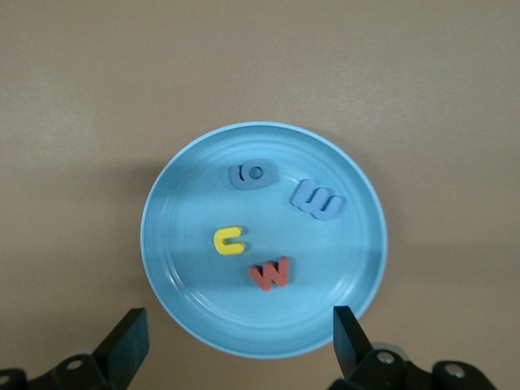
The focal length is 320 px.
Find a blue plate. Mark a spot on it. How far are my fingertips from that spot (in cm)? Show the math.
Where the fingertips would meet: pixel (241, 310), depth ≈ 16.4 cm
Blue plate: pixel (195, 321), depth ≈ 27.0 cm
Forward = object depth - fingertip depth = 27.0 - 16.4 = 10.6 cm
Right of the fingertips ≈ -4.7 cm
Down from the fingertips ≈ 4.8 cm
Straight-line distance = √(forward² + right² + down²) = √(10.6² + (-4.7)² + 4.8²) = 12.5 cm
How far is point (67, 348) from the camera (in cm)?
30.2
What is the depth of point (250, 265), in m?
0.271
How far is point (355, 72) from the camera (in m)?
0.245
